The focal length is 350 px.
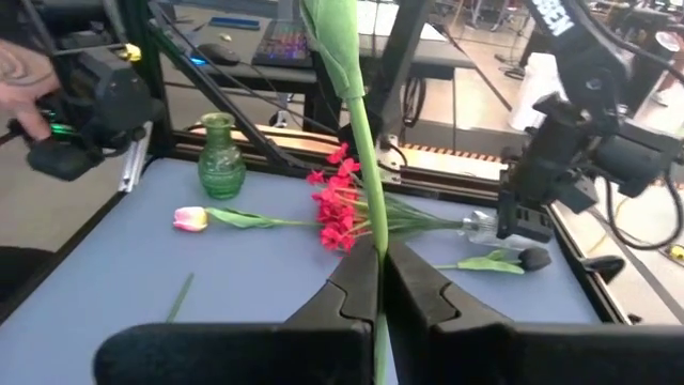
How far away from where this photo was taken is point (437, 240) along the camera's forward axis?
1.843ft

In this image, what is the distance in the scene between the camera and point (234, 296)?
1.414 ft

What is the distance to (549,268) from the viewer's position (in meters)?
0.54

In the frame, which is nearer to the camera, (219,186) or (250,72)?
(219,186)

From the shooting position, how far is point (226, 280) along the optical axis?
1.468 feet

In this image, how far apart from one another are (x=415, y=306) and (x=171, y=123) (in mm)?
657

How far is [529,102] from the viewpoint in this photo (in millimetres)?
2915

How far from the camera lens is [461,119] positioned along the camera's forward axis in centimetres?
306.7

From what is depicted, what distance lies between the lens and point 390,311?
88mm

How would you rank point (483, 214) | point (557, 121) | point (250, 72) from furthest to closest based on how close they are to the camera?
point (250, 72) > point (483, 214) > point (557, 121)

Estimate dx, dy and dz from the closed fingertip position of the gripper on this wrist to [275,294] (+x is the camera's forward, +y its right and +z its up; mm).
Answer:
(333, -102, -110)

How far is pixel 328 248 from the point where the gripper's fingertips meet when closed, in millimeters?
412

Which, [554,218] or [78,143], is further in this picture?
[554,218]

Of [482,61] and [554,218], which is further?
[482,61]

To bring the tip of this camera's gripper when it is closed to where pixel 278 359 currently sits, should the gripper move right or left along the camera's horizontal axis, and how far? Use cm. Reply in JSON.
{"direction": "left", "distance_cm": 1.7}

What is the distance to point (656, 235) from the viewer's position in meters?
2.18

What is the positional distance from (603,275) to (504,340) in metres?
0.63

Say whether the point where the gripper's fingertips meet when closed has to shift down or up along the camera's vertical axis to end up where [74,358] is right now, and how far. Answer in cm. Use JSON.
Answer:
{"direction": "down", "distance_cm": 15.0}

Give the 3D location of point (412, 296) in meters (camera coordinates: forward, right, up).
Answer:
(0.069, 0.013, -0.021)

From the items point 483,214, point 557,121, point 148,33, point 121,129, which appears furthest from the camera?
point 483,214

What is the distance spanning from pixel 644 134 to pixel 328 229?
0.39m

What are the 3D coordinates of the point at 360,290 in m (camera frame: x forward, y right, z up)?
(0.069, 0.003, -0.019)

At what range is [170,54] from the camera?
0.52 meters

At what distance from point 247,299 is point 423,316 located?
40.8 cm

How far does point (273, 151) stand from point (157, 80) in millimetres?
214

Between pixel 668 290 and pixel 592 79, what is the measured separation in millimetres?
2218

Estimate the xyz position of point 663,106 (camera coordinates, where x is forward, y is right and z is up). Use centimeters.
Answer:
(348.8, 323.5, 89.6)
